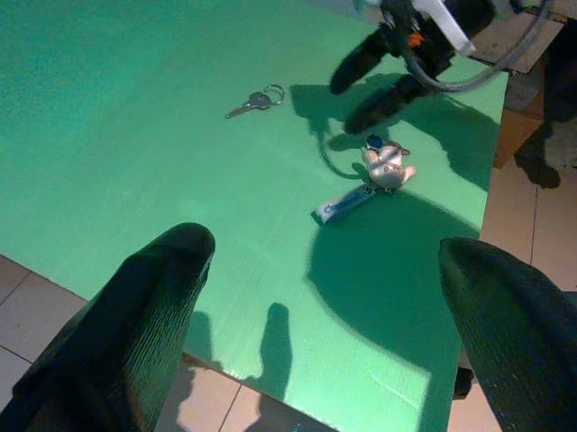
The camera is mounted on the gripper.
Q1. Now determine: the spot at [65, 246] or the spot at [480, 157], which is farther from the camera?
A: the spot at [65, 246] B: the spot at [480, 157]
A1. B

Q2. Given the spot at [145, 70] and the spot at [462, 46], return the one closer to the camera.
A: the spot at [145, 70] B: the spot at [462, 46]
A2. B

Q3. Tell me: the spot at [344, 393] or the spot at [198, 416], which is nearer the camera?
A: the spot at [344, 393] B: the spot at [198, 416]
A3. A

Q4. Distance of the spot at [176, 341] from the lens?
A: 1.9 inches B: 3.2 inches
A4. B

